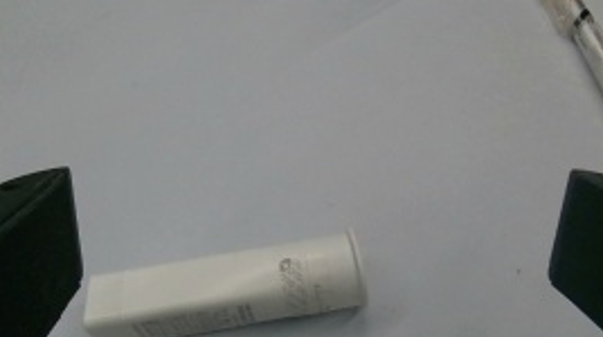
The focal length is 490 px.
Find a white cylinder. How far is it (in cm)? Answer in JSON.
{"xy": [217, 293], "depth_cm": 15.3}
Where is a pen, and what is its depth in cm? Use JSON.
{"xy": [572, 16], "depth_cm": 25.2}
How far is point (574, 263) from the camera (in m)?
0.086
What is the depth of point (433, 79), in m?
0.240
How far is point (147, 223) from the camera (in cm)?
20.0
